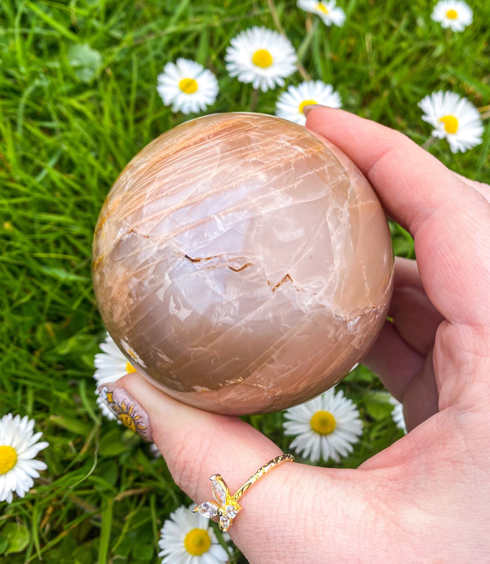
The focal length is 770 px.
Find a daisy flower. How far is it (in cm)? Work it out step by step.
Location: (109, 370)
Edges: (105, 415), (112, 337)
Span in pixels = √((112 - 105)² + (415 - 337)²) = 78 px
Physical span ≈ 2.2 cm
Depth = focal length × physical span / span in pixels = 770 × 2.2 / 78 = 21.7 cm
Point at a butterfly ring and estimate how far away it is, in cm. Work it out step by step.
Location: (232, 501)
Edges: (204, 517), (291, 454)
Span in pixels = √((291 - 204)² + (517 - 454)²) = 107 px
Physical span ≈ 2.4 cm
Depth = focal length × physical span / span in pixels = 770 × 2.4 / 107 = 17.3 cm
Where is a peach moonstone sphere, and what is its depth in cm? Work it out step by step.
Location: (241, 264)
Edges: (135, 158), (347, 370)
Span in pixels = √((347 - 135)² + (370 - 158)²) = 300 px
Physical span ≈ 6.6 cm
Depth = focal length × physical span / span in pixels = 770 × 6.6 / 300 = 16.9 cm
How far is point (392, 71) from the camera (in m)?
0.291
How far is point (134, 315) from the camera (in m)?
0.171
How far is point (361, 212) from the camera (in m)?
0.176
